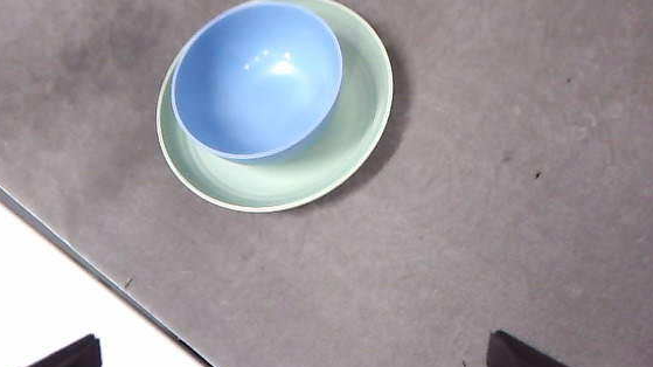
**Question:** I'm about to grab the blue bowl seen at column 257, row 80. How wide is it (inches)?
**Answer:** About 4.8 in.

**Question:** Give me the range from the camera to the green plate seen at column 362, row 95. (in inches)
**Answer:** About 17.0 in.

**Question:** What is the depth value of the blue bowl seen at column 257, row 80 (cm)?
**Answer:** About 45.0 cm.

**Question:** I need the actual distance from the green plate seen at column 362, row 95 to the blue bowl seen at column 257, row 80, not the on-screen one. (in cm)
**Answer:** About 9.1 cm.

